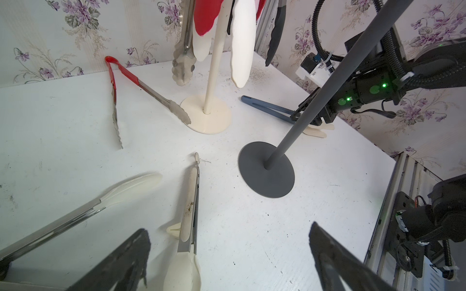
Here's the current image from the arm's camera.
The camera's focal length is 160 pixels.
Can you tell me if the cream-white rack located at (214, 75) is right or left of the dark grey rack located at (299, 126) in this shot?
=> Left.
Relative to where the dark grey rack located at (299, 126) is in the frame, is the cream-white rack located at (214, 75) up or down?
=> Up.
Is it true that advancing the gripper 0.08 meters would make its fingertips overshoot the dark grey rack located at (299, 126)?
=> Nope.
